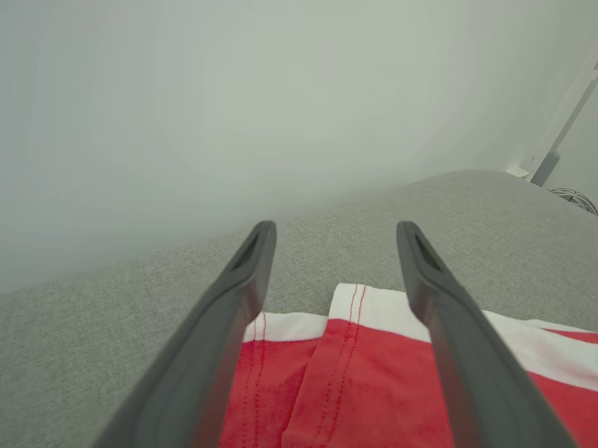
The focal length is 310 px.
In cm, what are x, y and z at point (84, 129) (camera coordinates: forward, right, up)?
(26.2, -18.1, 8.1)

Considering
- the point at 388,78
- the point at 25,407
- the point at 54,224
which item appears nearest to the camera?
the point at 25,407

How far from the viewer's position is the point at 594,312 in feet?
0.648

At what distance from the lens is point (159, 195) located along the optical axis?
337 millimetres

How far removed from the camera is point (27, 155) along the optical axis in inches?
9.65

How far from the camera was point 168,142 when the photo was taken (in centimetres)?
30.8

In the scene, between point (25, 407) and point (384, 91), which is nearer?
point (25, 407)

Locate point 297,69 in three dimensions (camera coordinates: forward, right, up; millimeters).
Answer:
(319, -2, 167)

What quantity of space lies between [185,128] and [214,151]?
39 mm

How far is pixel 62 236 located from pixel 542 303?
41.7cm

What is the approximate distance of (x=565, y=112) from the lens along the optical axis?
2.311ft

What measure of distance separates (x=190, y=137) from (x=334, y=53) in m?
0.181

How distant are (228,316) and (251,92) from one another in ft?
0.943

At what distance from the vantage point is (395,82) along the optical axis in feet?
1.289

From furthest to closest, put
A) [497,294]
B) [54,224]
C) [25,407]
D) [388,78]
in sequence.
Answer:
[388,78], [54,224], [497,294], [25,407]

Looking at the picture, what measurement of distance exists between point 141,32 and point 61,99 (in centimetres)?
8.2

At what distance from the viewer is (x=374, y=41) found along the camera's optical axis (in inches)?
13.30

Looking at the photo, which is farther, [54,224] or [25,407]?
[54,224]

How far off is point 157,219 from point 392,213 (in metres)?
0.258

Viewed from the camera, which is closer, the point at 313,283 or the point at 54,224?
the point at 313,283

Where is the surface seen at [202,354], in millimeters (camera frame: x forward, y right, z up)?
(68, -21, -28)

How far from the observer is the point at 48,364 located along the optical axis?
15.6cm

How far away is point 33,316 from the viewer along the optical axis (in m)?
0.177
